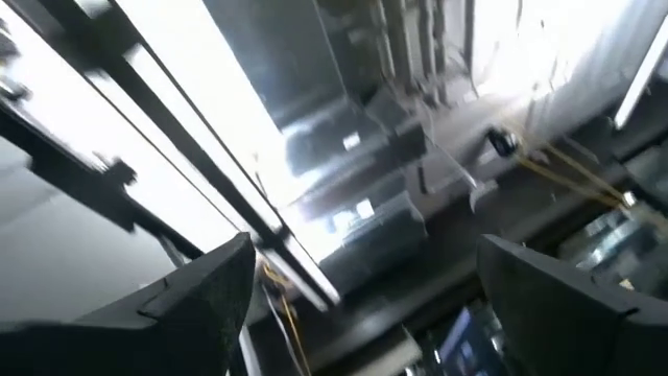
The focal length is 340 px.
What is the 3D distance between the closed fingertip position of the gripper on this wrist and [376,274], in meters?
2.418

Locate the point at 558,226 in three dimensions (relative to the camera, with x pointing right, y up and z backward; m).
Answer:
(1.544, -0.264, -2.370)

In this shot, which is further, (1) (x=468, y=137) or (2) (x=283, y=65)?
(1) (x=468, y=137)

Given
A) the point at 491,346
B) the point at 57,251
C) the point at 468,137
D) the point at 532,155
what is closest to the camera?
the point at 491,346

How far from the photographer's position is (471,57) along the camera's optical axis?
1.661m

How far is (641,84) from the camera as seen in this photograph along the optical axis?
7.176ft

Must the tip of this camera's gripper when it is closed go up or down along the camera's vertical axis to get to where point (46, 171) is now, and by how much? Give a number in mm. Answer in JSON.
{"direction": "up", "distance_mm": 48}

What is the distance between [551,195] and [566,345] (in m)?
2.812

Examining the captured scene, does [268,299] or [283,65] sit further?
[268,299]

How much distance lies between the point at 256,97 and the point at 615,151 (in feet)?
8.561

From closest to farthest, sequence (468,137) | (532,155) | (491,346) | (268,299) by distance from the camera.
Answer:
(491,346), (468,137), (268,299), (532,155)

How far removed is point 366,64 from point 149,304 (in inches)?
56.10

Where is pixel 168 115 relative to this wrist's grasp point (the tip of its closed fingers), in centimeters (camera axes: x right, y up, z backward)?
(-41.3, 19.0, -67.1)

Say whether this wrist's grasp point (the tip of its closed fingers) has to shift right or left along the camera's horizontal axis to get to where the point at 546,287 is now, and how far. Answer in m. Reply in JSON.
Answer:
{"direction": "right", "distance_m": 0.036}

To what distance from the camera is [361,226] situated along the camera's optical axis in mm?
2028

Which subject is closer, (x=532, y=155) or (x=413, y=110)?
(x=413, y=110)

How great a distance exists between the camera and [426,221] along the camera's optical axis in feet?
8.418

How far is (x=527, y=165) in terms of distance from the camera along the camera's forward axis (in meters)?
2.623

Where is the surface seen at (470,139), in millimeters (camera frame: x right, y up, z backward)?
(797, 306, -2077)

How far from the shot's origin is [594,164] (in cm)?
247.6

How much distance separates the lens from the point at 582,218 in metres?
2.380

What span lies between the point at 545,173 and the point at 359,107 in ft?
6.041

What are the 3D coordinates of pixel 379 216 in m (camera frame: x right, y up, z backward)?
(0.233, -0.169, -2.054)

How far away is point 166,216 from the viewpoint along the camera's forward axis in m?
0.743

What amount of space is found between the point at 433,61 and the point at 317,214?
940 mm

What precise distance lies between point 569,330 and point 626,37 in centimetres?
277.6

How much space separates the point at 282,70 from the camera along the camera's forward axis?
1.192 m
